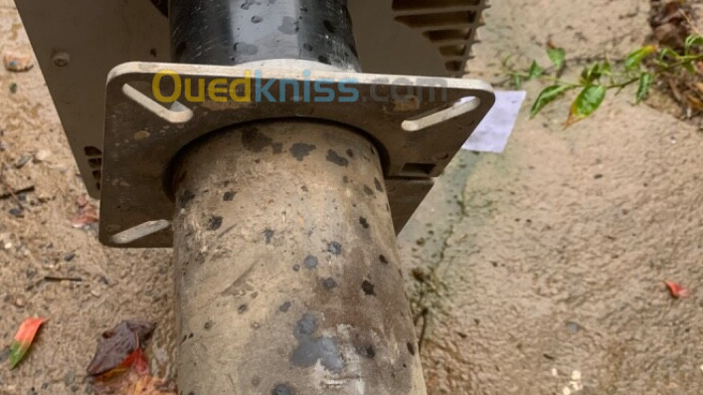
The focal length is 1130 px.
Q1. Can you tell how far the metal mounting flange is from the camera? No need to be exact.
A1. Approximately 497 millimeters.

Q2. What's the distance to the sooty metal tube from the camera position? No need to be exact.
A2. It's 471 millimeters away.

